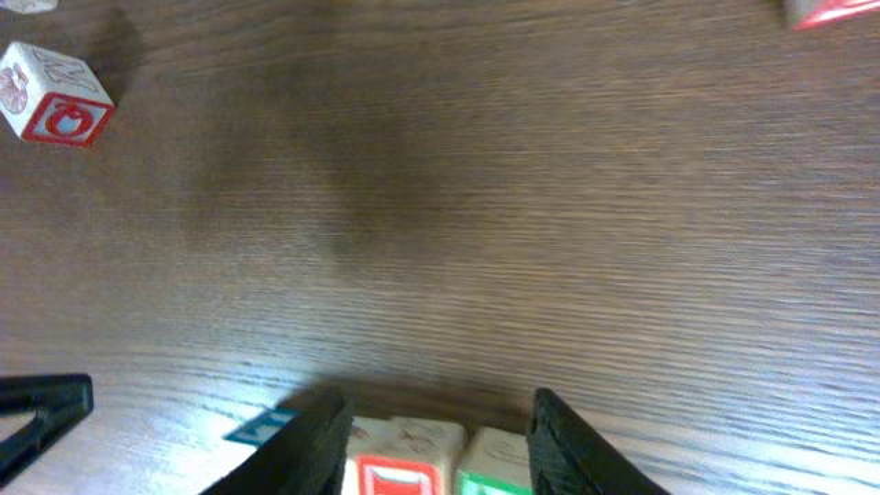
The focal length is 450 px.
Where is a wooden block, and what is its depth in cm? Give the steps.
Location: (57, 107)
Edge pixels: (39, 141), (65, 55)
Span in the image = sqrt((65 - 39)^2 + (141 - 55)^2) = 90 px
True span: about 4.3 cm
Depth = focal length * true span / span in the image = 450 * 4.3 / 90 = 21.5 cm
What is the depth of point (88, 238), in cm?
23.7
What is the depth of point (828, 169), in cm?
12.8
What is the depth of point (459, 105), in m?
0.164
